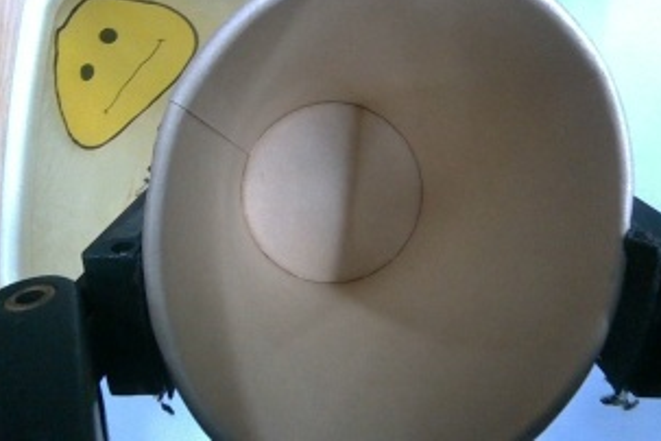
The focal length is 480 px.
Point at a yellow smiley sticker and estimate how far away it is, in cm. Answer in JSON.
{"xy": [127, 38], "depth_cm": 22.9}
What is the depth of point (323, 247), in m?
0.134
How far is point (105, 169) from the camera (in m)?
0.259
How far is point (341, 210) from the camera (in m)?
0.134
